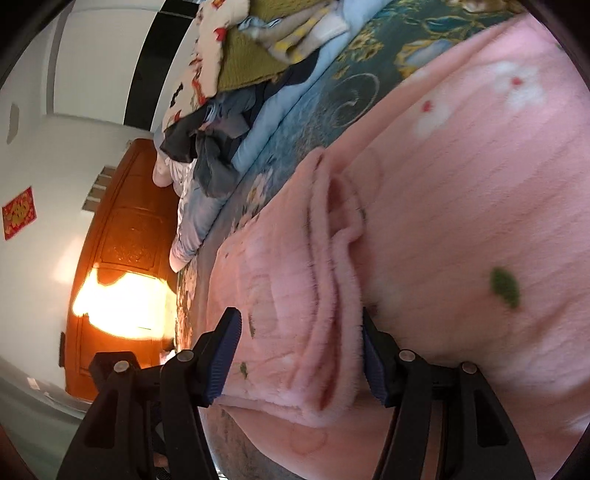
1. Who's farther from the camera here, pixel x=165, y=190 or pixel x=161, y=275?
pixel x=165, y=190
2. Can you tell how far pixel x=141, y=150 is from the camera, in millimetres? A rough figure will do.
1241 mm
3. Work out which of pixel x=180, y=261 and pixel x=292, y=91 is closer to the camera.
pixel x=292, y=91
4. Depth ordering question: pixel x=199, y=163 in front of pixel x=126, y=252 relative to the camera? Return a boolean.
true
5. Pixel x=141, y=150 from pixel x=292, y=91, distance, in millimetres? A rough figure will do.
1542 mm
